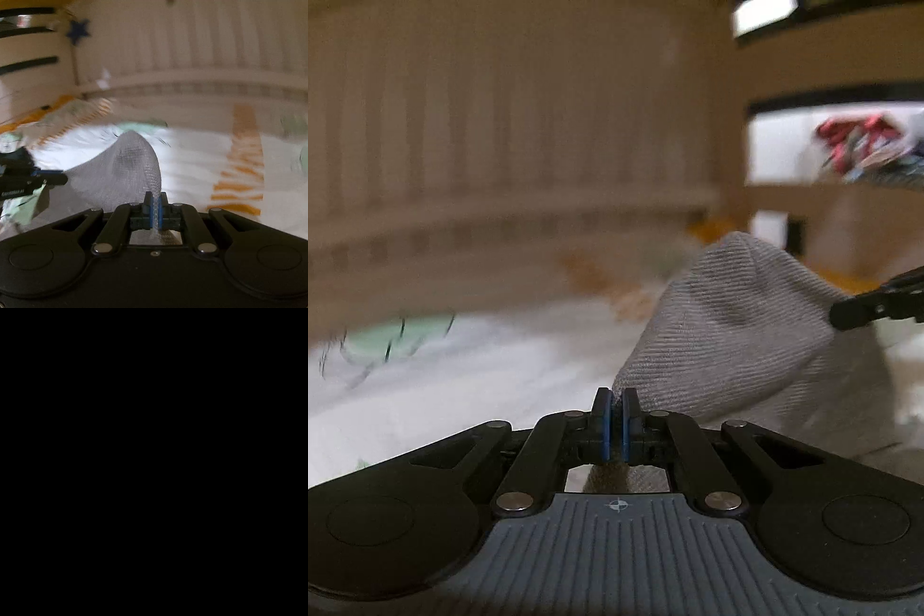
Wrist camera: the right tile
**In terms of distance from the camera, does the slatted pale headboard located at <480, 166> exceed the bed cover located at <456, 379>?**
Yes

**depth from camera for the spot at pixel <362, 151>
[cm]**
Approx. 69.6 cm

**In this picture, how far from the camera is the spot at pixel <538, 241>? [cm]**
Approx. 95.8 cm

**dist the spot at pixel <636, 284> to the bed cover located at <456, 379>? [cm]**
Approx. 46.5 cm

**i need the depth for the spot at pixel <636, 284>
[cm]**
Approx. 76.8 cm

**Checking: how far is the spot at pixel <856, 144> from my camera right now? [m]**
Approx. 1.058 m

